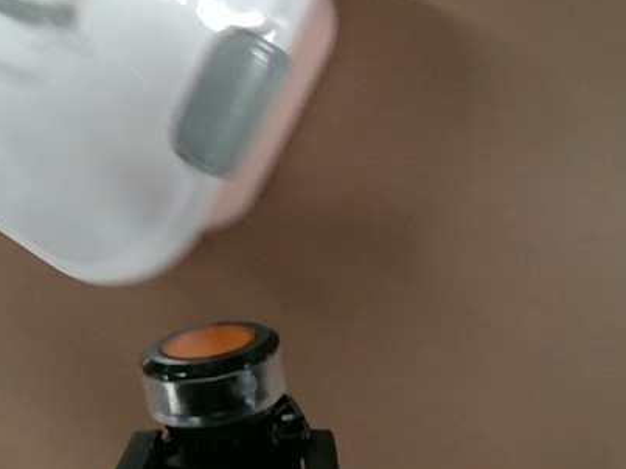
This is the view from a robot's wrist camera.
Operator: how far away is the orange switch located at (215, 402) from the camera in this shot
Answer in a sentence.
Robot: Seen from the camera, the orange switch located at (215, 402) lies at a depth of 13.7 centimetres.
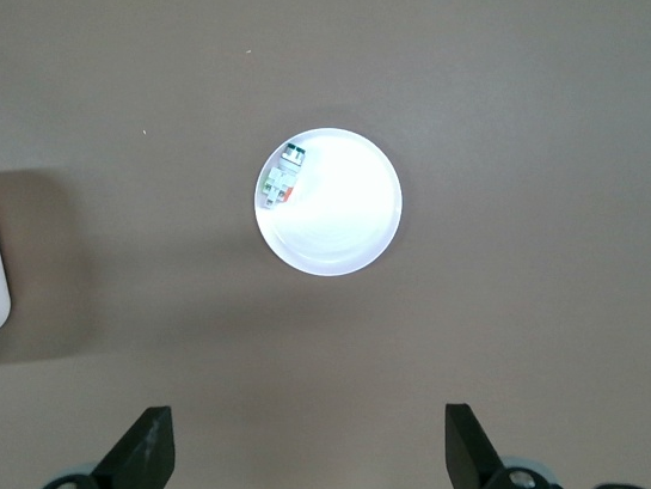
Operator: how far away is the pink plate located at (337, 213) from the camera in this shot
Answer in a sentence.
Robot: Seen from the camera, the pink plate located at (337, 213) lies at a depth of 59.2 centimetres.
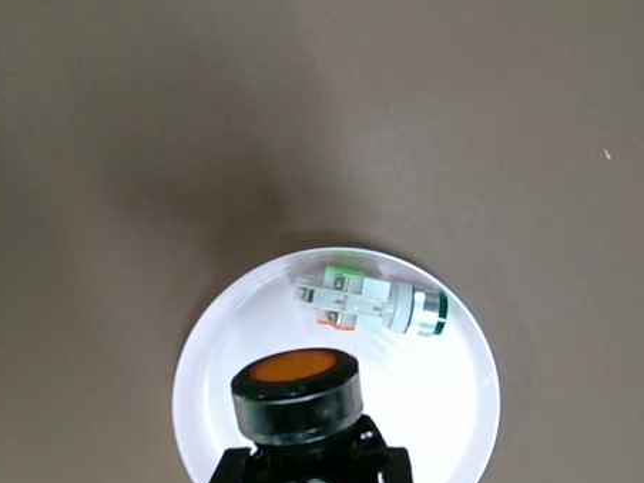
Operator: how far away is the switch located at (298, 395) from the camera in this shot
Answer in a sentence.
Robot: Seen from the camera, the switch located at (298, 395) lies at a depth of 14.1 centimetres.
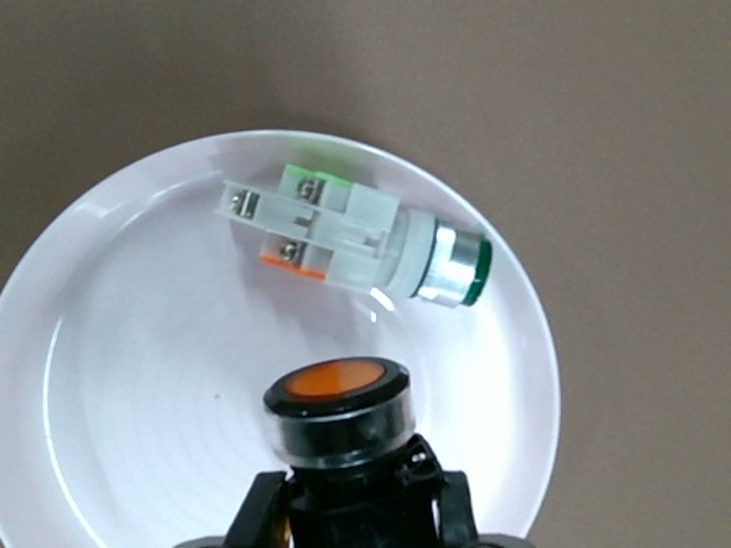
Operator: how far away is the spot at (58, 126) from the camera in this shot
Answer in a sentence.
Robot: Seen from the camera, the spot at (58, 126) lies at a depth of 20.4 centimetres.
